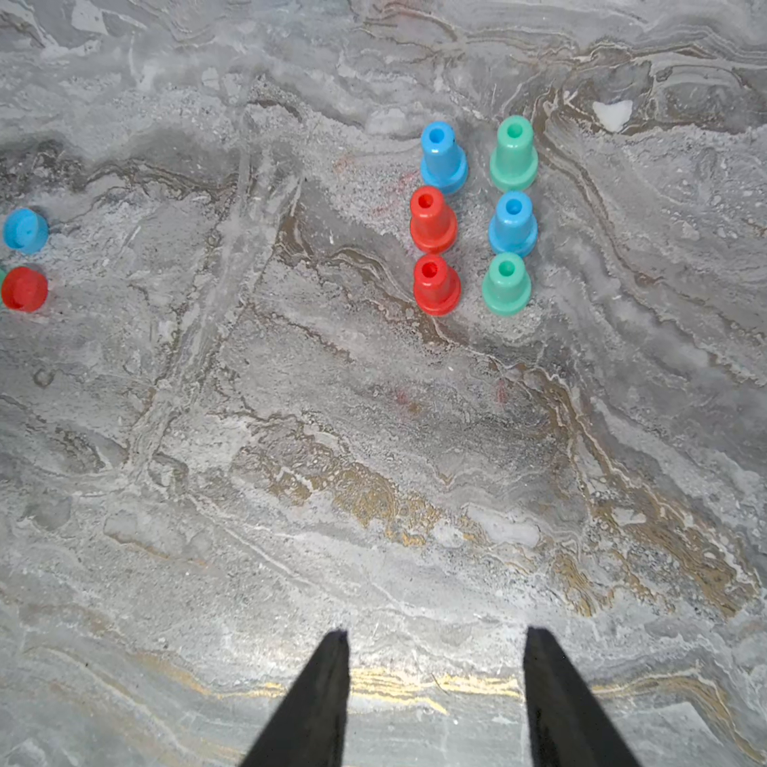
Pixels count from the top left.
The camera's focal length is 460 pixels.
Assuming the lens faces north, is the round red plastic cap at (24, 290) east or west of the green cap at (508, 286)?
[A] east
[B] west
B
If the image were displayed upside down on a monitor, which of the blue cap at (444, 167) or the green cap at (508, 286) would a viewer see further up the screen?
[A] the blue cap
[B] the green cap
B
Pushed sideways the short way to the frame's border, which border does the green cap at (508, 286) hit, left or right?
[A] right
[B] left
A
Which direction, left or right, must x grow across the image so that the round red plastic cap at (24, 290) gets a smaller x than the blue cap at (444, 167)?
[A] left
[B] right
B
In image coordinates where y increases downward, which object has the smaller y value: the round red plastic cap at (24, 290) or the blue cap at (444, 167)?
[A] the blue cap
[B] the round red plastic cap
A
